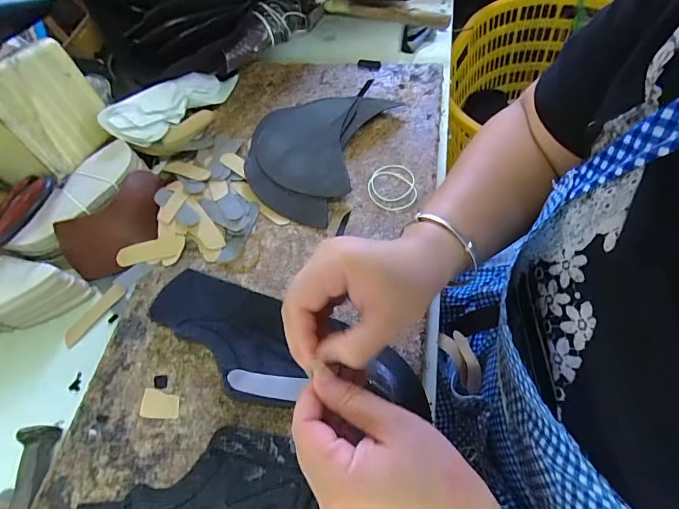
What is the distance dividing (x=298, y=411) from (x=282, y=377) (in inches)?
4.71

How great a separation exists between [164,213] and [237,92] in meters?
0.220

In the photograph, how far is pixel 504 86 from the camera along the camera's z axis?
120.3 cm

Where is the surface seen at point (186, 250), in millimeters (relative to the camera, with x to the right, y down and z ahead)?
(-162, -4, 443)

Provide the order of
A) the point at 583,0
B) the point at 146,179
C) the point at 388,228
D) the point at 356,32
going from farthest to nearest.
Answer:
the point at 583,0, the point at 356,32, the point at 146,179, the point at 388,228

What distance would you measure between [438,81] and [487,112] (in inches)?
30.18

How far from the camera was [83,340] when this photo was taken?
1.449 ft

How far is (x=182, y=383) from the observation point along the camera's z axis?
37.1 cm

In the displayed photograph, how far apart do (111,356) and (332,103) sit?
373 mm

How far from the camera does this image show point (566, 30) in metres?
1.110

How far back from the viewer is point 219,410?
355 mm

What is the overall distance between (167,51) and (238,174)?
0.683 ft

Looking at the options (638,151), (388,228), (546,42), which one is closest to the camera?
(638,151)

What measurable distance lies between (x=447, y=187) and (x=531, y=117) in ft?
0.283

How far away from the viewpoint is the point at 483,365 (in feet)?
1.420

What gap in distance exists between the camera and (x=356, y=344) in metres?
0.242

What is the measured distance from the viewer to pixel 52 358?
438 mm

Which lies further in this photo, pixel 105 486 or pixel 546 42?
pixel 546 42

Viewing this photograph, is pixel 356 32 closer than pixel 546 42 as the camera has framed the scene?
Yes

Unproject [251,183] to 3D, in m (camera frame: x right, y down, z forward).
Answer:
(-0.100, -0.081, 0.473)

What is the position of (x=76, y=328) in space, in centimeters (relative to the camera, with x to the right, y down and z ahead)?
(-28.2, 7.9, 45.1)

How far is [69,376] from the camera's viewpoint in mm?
422

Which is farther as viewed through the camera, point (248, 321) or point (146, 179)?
point (146, 179)
